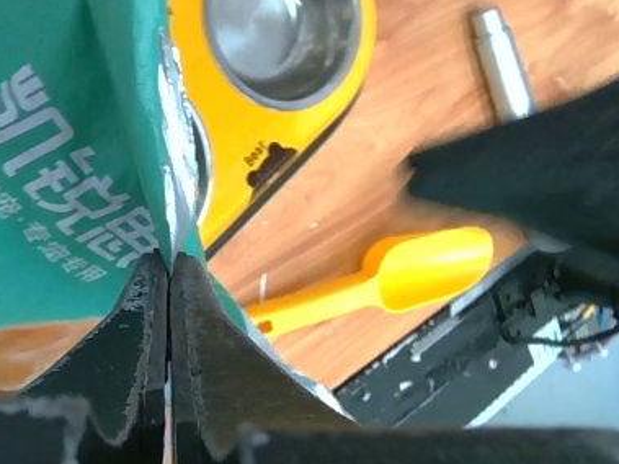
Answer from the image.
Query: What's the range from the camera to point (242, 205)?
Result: 19.3 inches
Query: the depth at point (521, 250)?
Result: 29.1 inches
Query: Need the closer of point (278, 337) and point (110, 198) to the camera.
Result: point (110, 198)
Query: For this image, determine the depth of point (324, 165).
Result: 22.9 inches
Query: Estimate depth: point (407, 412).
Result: 26.4 inches
